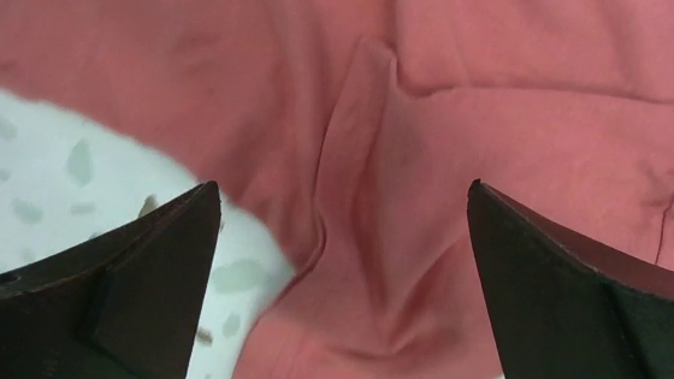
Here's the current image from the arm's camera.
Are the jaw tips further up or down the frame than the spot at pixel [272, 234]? The jaw tips are further up in the frame.
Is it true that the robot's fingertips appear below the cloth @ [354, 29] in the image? Yes.
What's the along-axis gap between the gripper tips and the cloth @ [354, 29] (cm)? Roughly 7.1 cm ahead of the tips.
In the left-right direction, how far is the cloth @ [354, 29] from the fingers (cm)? Approximately 0.4 cm to the right.
